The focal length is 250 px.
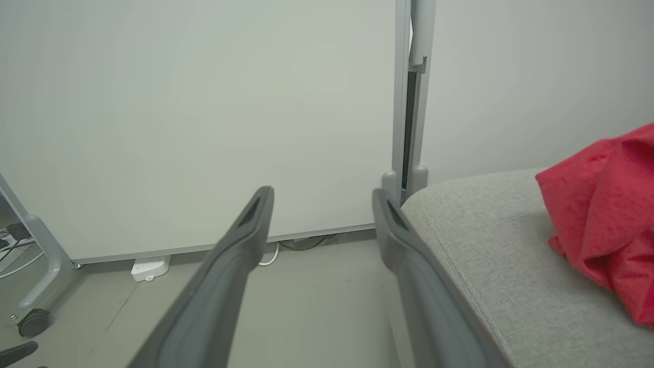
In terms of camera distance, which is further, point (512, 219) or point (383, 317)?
point (383, 317)

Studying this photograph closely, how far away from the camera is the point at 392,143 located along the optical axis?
604mm

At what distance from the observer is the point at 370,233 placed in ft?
2.63

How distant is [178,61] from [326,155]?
14.14 inches

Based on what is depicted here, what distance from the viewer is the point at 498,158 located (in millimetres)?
648

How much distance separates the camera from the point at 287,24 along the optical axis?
467mm

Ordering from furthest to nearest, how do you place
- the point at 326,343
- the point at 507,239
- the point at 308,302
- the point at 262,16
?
the point at 308,302, the point at 326,343, the point at 262,16, the point at 507,239

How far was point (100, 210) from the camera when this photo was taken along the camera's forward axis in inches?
24.59

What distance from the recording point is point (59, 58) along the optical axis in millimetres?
459

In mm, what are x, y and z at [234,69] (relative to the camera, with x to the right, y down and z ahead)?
(-179, -228, 498)

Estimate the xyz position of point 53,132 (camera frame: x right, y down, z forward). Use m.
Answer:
(-0.598, -0.111, 0.524)

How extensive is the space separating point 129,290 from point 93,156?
38.2 cm

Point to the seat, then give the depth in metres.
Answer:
(485, 245), 0.251 metres

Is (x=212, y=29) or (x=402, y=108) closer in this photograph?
(x=212, y=29)

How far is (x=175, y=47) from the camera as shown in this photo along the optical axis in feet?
1.54

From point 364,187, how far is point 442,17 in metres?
0.40

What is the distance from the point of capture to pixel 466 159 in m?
0.64

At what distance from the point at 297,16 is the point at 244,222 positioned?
19.65 inches
